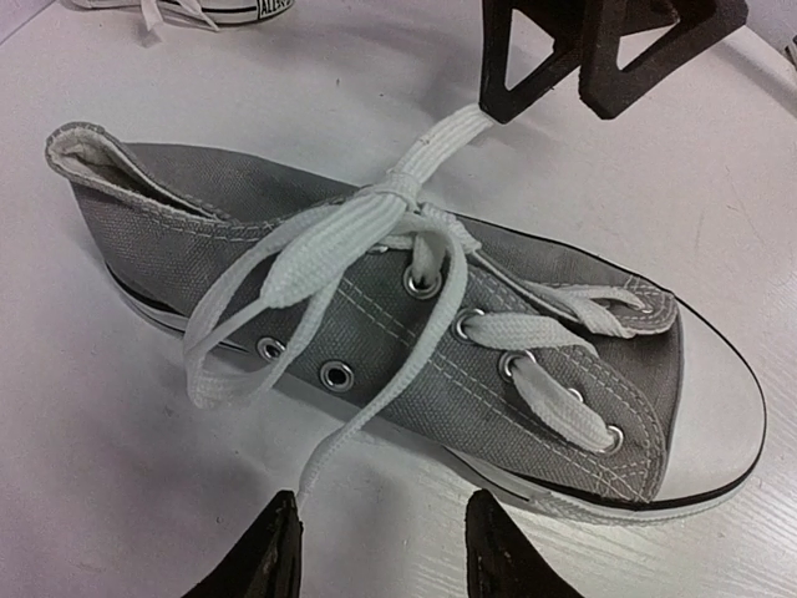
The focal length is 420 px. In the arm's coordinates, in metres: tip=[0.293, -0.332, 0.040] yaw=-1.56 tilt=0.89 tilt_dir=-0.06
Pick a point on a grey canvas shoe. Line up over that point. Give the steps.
Grey canvas shoe: pixel (593, 401)
Going straight down, the gripper lands at: (379, 498)
Gap right in the picture ≈ 0.051 m
Gap up in the picture ≈ 0.022 m
Picture right, in the arm's axes = (cos(yaw), sin(yaw)) = (cos(-1.56), sin(-1.56)) = (0.011, -1.000)
Picture up, in the arm's axes = (-sin(yaw), cos(yaw)) = (1.000, 0.011)
Move = gap right × picture right + gap up × picture up = 0.051 × (0.011, -1.000) + 0.022 × (1.000, 0.011) = (0.023, -0.051) m
Target = tip + move = (0.293, -0.332) + (0.023, -0.051) = (0.316, -0.383) m
Length of the move = √(0.023² + (-0.051)²) = 0.056 m
Lined up already (within 0.02 m)? 0.056 ≥ 0.02, so no
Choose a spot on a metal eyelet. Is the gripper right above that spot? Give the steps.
Metal eyelet: pixel (336, 374)
Going straight down, the gripper lands at: (379, 498)
Gap right in the picture ≈ -0.013 m
Gap up in the picture ≈ 0.032 m
Picture right, in the arm's axes = (cos(yaw), sin(yaw)) = (cos(-1.56), sin(-1.56)) = (0.011, -1.000)
Picture up, in the arm's axes = (-sin(yaw), cos(yaw)) = (1.000, 0.011)
Move = gap right × picture right + gap up × picture up = -0.013 × (0.011, -1.000) + 0.032 × (1.000, 0.011) = (0.032, 0.013) m
Target = tip + move = (0.293, -0.332) + (0.032, 0.013) = (0.325, -0.319) m
Length of the move = √(0.032² + 0.013²) = 0.035 m
Lined up (within 0.02 m)? 0.035 ≥ 0.02, so no
